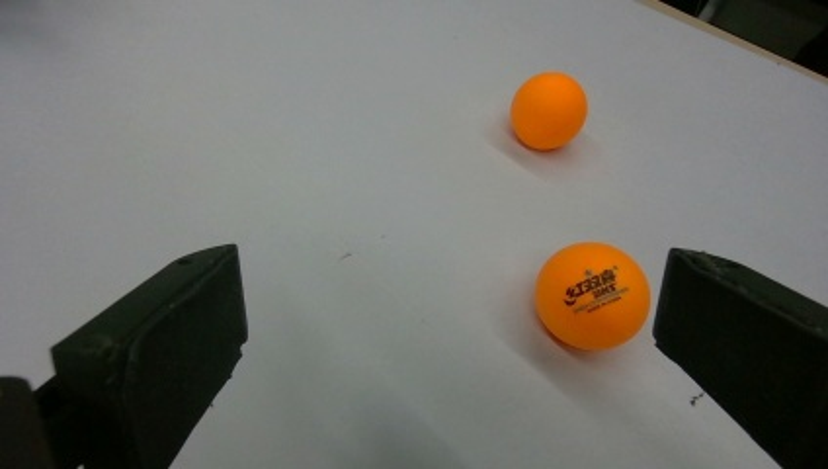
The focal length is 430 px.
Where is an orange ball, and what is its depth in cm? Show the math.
Location: (547, 112)
Endpoints: (510, 111), (586, 111)
Apparent size = 586 - 510 = 76 px
True size ≈ 3.8 cm
Distance = focal length · true size / apparent size = 430 · 3.8 / 76 = 21.5 cm
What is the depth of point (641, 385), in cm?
16.2
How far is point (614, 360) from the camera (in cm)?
16.6
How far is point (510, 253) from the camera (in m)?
0.192
